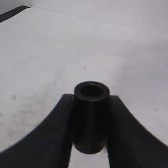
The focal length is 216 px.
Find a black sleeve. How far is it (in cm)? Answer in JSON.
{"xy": [90, 117], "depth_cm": 10.4}
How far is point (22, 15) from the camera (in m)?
0.793
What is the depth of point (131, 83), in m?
0.475
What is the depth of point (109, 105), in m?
0.104
